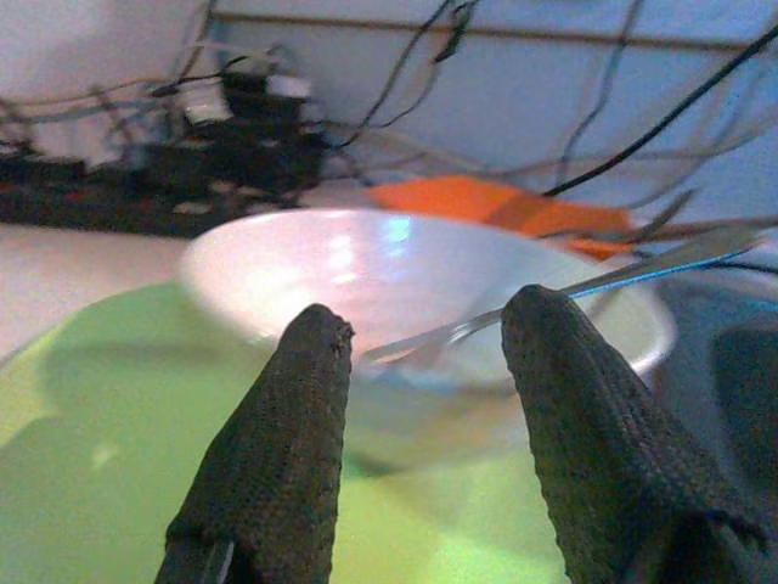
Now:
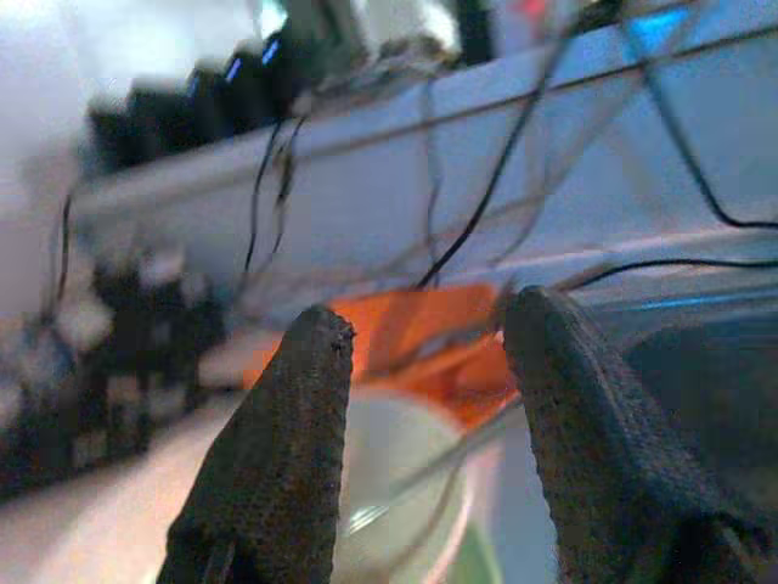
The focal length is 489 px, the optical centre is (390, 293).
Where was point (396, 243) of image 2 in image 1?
[528, 152]
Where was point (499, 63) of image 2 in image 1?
out of view
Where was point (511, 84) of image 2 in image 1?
[735, 22]
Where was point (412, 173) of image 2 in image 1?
[578, 85]
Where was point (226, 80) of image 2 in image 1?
out of view
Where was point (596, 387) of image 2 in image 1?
on the gripper
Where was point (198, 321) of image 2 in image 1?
[305, 154]
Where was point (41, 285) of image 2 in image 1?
[169, 63]
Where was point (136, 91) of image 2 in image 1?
out of view
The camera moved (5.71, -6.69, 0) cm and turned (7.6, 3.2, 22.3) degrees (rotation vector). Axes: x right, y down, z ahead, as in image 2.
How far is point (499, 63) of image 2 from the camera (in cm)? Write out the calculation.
Same point in image 1: out of view, so can't triangulate
Estimated depth ≈ 44.3 cm
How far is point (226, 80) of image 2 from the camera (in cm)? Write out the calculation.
Same point in image 1: out of view, so can't triangulate
Estimated depth ≈ 61.0 cm
